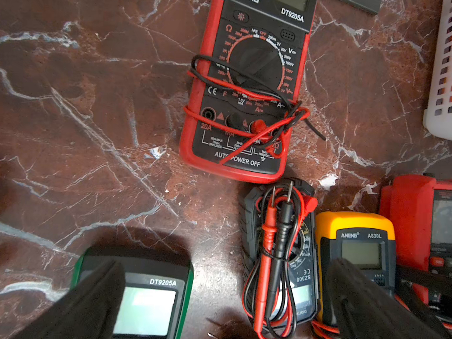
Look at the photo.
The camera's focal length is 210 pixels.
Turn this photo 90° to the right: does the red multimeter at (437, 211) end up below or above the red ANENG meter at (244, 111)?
below
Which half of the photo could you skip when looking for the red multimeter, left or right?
left
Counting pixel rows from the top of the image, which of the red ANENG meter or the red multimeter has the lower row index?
the red ANENG meter
